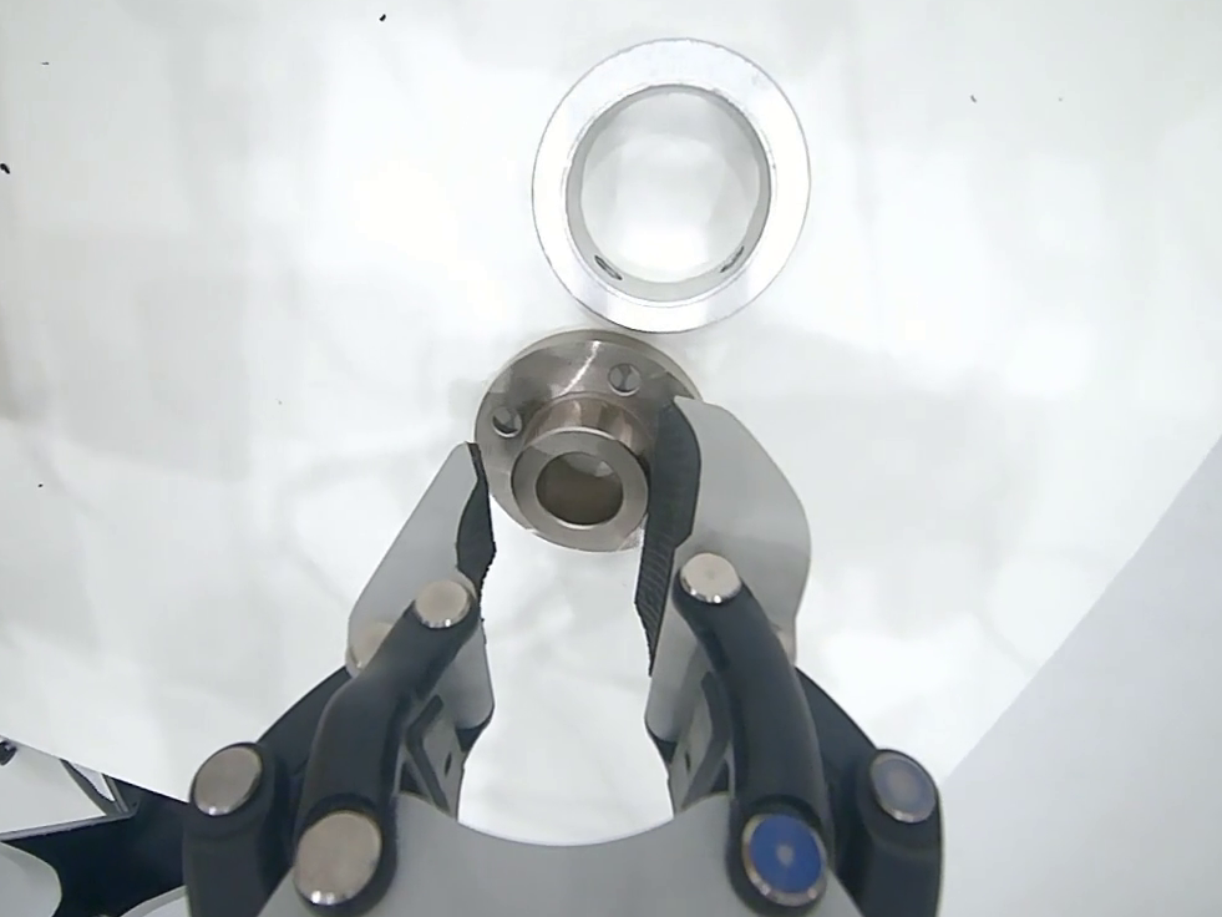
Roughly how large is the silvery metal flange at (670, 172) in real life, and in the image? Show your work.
Actual size ≈ 5.2 cm
Opposite edges: (670, 39), (670, 330)
Size in pixels = 330 - 39 = 291 px
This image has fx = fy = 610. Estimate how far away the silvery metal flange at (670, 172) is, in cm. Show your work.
Depth = focal length · actual size / size in pixels = 610 · 5.2 / 291 = 10.9 cm
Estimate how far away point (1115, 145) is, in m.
0.105
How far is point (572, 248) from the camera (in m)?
0.116
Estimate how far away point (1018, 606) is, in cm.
15.8
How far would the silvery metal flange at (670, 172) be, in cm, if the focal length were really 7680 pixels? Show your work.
Depth = focal length · actual size / size in pixels = 7680 · 5.2 / 291 = 137.2 cm
